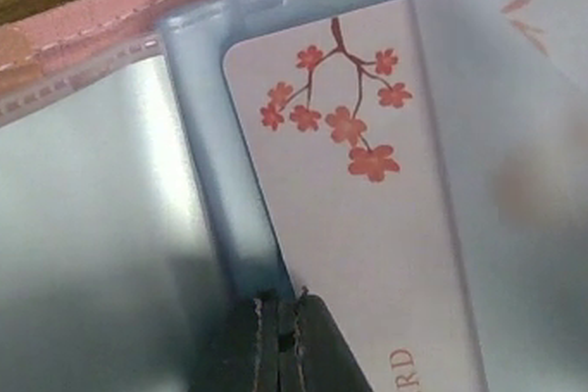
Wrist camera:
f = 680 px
Would you say the blossom-printed card at <330, 92> is less than 7.5 cm from the gripper's fingertips? Yes.
